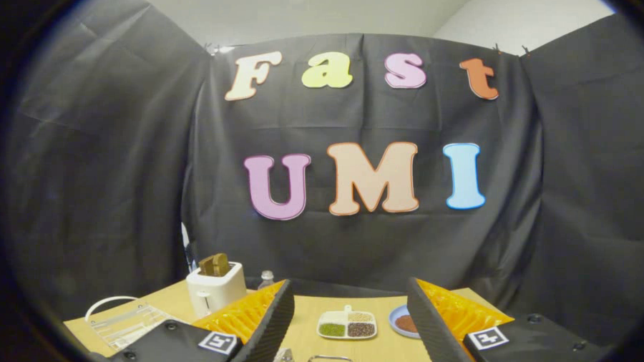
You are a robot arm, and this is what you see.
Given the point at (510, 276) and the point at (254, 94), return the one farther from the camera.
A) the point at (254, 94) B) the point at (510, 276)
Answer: A
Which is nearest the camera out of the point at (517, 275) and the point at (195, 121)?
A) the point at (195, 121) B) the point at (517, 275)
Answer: B
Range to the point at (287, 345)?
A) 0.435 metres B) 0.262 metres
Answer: A
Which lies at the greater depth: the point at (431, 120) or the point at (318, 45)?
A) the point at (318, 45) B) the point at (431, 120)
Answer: A
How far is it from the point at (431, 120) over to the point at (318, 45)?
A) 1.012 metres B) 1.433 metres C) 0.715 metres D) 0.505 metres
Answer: C
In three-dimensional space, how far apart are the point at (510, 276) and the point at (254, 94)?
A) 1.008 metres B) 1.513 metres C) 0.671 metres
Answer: B
